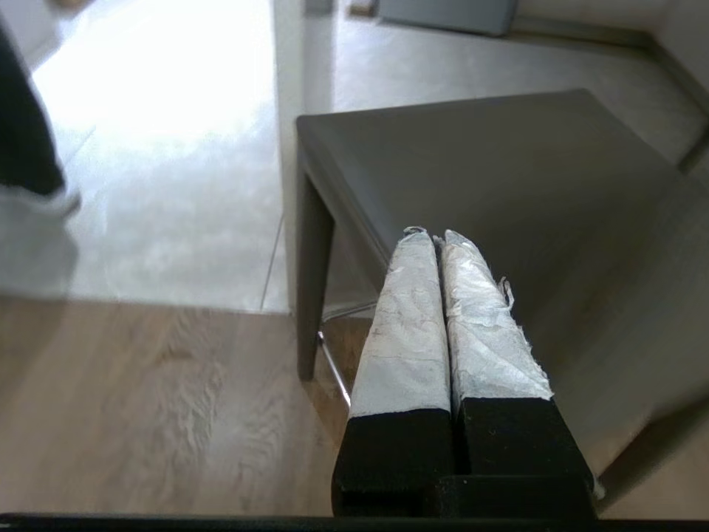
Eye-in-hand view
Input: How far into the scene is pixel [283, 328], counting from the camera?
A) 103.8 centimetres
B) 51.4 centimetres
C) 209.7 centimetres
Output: A) 103.8 centimetres
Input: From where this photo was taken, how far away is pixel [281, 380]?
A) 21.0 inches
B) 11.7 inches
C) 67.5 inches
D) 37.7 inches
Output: D) 37.7 inches
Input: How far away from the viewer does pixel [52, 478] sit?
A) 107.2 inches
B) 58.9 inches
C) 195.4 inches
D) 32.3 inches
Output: D) 32.3 inches
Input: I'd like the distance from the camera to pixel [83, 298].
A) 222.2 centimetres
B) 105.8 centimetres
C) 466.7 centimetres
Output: B) 105.8 centimetres
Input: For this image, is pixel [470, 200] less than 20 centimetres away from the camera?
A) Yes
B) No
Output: B) No
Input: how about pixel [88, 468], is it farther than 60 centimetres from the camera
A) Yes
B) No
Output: A) Yes
